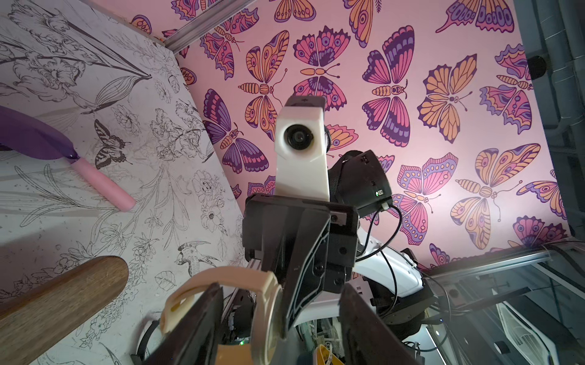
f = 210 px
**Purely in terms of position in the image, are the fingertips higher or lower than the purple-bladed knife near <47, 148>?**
lower

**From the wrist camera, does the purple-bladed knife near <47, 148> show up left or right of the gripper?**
left

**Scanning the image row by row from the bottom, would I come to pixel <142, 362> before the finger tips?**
yes

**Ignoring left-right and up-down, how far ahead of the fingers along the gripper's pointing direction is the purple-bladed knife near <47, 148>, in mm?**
193 millimetres

